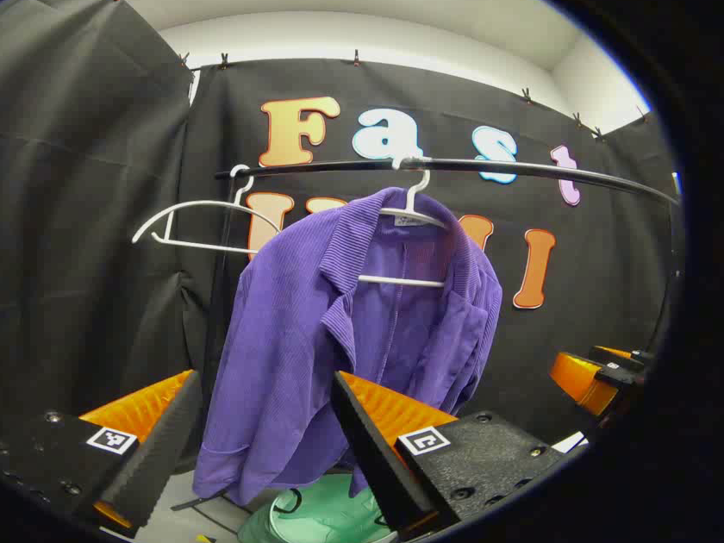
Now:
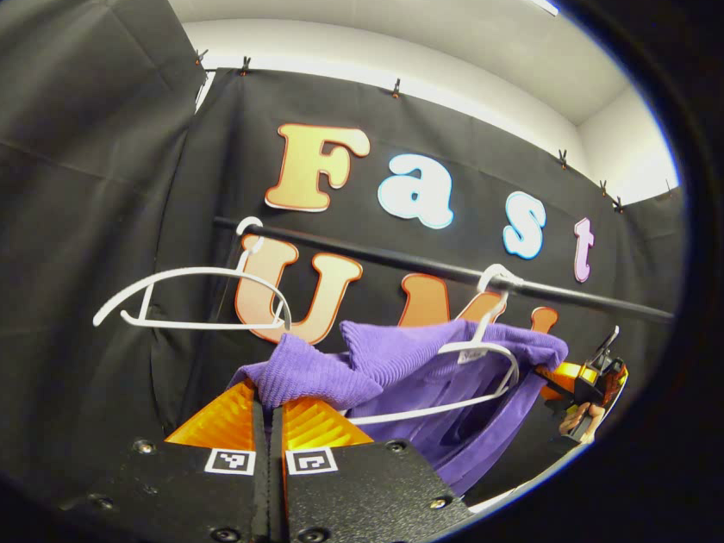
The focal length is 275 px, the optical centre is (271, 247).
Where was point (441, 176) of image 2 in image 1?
[406, 122]
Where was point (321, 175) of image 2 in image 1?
[302, 137]
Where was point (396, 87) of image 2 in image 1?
[355, 57]
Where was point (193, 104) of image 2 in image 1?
[187, 99]
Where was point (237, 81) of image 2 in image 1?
[220, 74]
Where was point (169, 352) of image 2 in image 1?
[198, 313]
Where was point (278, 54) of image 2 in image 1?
[250, 46]
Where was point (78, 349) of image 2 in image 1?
[119, 313]
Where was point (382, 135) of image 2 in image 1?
[349, 98]
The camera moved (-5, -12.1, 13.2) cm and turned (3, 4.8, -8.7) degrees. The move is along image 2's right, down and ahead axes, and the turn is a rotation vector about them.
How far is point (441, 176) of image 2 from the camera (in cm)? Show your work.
Match in image 1: (406, 122)
Lens distortion: too large to triangulate
Estimated depth ≈ 65.0 cm
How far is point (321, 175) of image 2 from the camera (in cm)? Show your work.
Match in image 1: (302, 137)
Lens distortion: too large to triangulate
Estimated depth ≈ 72.6 cm
